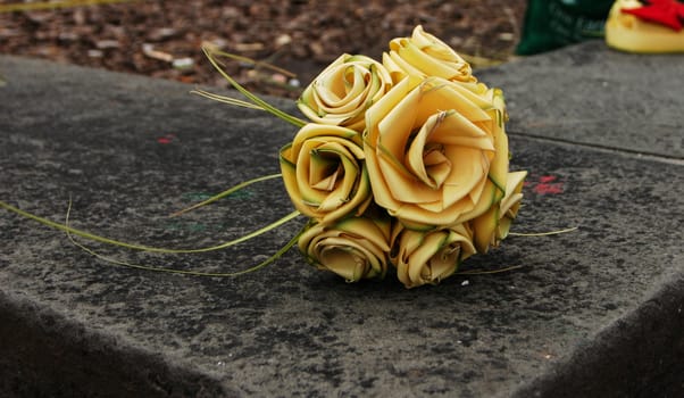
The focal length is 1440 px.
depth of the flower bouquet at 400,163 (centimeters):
97.8
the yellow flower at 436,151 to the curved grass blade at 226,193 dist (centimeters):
15.5
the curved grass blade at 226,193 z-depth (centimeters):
102.7
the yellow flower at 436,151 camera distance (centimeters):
99.2
